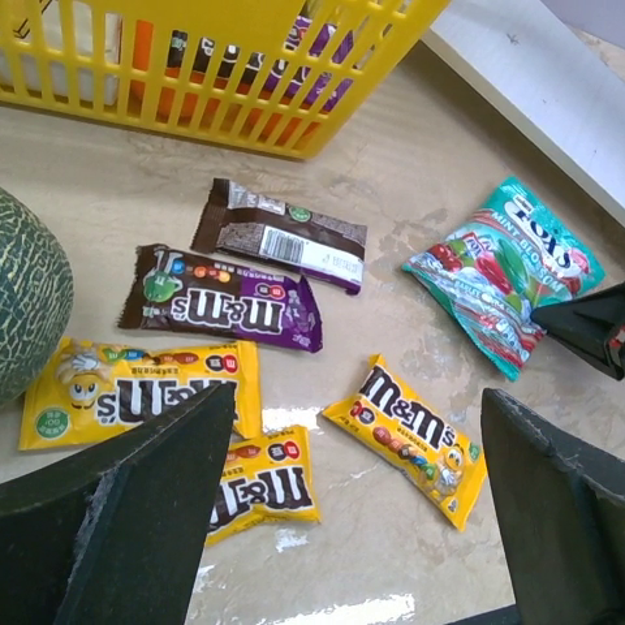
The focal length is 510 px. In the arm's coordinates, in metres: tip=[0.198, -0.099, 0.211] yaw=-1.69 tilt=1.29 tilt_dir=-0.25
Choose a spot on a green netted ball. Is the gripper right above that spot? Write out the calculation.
Green netted ball: pixel (4, 293)
Spot straight below the gripper: (236, 472)
Gap right in the image ≈ -0.114 m
Gap up in the image ≈ 0.053 m
Image right, in the arm's axes = (cos(yaw), sin(yaw)) = (cos(-1.69), sin(-1.69)) = (-0.119, -0.993)
Image up, in the arm's axes = (-sin(yaw), cos(yaw)) = (0.993, -0.119)
Move = gap right · image right + gap up · image up = -0.114 · (-0.119, -0.993) + 0.053 · (0.993, -0.119) = (0.066, 0.107) m
Target = tip + move = (0.198, -0.099) + (0.066, 0.107) = (0.264, 0.008) m
Distance to move = √(0.066² + 0.107²) = 0.126 m
Lined up (within 0.02 m)? 0.126 ≥ 0.02, so no
